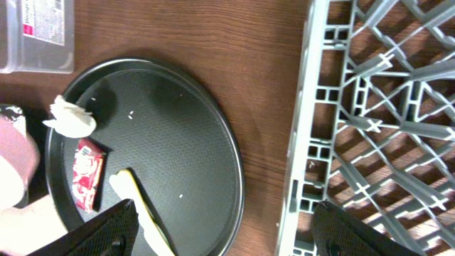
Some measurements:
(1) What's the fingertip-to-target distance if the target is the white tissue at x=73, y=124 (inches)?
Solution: 13.9 inches
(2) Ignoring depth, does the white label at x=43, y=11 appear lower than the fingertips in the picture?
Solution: no
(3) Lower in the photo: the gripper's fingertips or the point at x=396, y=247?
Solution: the point at x=396, y=247
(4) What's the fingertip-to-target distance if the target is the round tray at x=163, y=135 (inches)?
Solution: 10.8 inches
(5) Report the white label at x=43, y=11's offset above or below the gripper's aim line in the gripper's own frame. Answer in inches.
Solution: up: 3.4 inches
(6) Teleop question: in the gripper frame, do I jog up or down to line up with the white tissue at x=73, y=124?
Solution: down
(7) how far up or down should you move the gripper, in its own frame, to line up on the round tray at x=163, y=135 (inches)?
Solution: down: 3.4 inches
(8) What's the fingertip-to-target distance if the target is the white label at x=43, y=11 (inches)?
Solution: 16.0 inches
